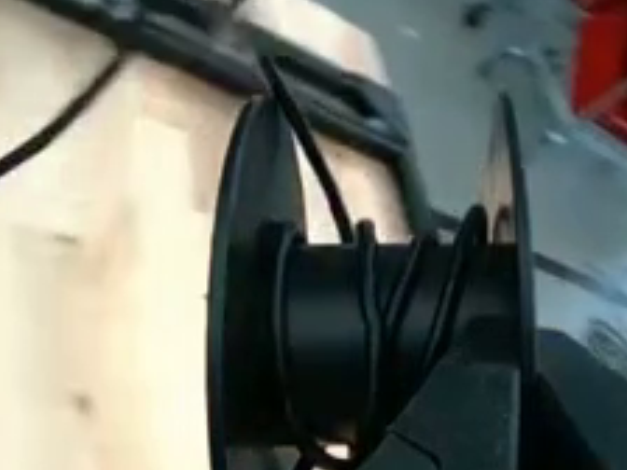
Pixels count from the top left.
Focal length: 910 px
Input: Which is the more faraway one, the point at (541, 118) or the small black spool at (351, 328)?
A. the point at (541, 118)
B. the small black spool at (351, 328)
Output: A.
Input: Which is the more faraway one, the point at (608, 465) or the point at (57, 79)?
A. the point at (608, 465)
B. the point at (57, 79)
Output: B.
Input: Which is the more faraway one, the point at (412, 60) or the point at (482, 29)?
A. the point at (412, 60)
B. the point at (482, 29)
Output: B.
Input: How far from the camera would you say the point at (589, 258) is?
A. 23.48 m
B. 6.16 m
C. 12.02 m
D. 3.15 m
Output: D.
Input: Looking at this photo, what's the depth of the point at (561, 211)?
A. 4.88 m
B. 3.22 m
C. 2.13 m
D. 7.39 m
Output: B.
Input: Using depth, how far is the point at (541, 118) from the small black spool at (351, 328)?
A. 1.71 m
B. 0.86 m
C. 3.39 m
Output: C.
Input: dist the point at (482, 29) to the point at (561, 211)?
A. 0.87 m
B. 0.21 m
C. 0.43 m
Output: A.
